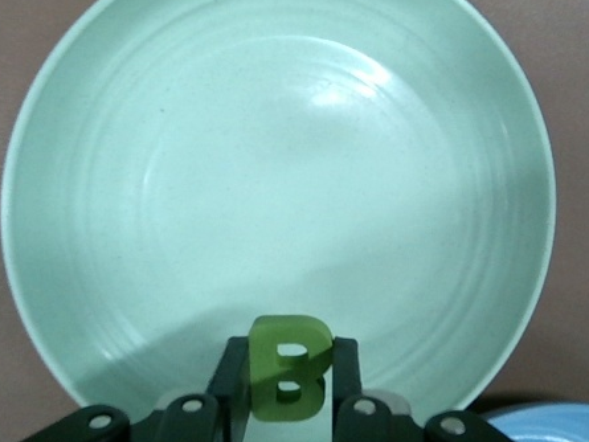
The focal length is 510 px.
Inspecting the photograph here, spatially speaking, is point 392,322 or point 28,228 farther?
point 392,322

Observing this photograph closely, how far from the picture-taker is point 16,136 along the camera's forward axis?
0.166m

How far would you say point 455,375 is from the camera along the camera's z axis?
20.8cm

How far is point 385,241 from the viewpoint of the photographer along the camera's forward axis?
8.26 inches

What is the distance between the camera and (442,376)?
0.209m

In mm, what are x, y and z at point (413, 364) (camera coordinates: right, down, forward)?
(49, 59, 213)

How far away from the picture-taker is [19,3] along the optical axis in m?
0.186

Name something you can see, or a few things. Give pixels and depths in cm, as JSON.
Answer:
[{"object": "green plate", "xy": [93, 130], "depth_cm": 18.3}]

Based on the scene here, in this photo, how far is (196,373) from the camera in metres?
0.205

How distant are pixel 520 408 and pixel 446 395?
0.108 ft

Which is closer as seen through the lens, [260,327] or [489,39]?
[260,327]

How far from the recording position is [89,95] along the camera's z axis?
0.584ft

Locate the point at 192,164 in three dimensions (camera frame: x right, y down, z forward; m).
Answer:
(-0.038, -0.022, 0.196)

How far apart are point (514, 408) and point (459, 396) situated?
27mm

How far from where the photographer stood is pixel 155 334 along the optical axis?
203mm

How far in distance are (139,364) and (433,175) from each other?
0.448 ft

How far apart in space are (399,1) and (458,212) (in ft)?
0.288

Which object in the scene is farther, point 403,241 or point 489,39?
point 403,241
